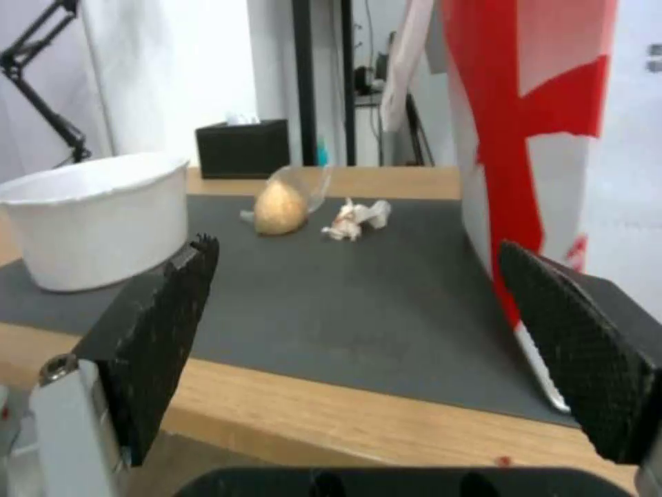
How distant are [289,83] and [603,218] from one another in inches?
40.21

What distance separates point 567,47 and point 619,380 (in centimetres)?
17.6

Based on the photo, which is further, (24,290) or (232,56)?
(232,56)

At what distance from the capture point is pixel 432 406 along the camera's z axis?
0.247 m

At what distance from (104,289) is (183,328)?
0.396 m

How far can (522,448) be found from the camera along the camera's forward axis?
0.716 feet

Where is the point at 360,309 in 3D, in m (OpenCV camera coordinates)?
(0.028, 0.050, 0.346)

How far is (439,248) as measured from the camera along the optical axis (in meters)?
0.441

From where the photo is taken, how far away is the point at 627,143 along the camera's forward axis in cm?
19.0

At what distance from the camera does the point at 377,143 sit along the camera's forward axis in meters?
1.964

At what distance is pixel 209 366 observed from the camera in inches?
11.66

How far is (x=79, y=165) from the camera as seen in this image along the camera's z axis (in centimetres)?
52.7

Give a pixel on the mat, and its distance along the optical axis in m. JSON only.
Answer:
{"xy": [359, 310], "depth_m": 0.344}

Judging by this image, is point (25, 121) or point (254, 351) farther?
point (25, 121)

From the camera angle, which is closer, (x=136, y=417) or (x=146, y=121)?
(x=136, y=417)

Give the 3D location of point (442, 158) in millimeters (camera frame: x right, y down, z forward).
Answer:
(969, -573, 2987)

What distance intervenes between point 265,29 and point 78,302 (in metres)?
0.751

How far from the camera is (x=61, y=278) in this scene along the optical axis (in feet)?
1.314
